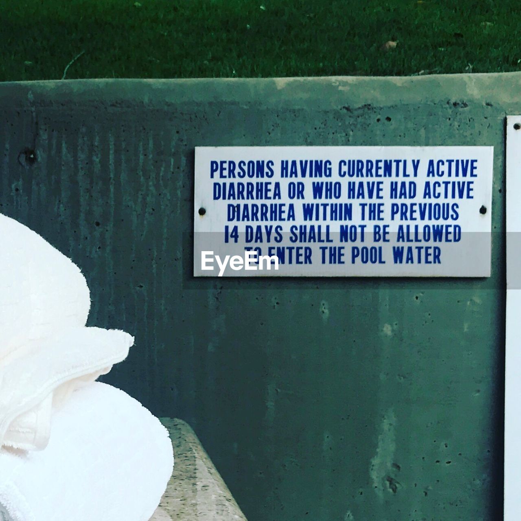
What is the length of the white sign plate at pixel column 344, row 211 at its widest or tallest, whichever is longer? Answer: I'd put the white sign plate at pixel column 344, row 211 at 0.45m.
the depth at the white sign plate at pixel column 344, row 211? Answer: Its depth is about 1.28m.
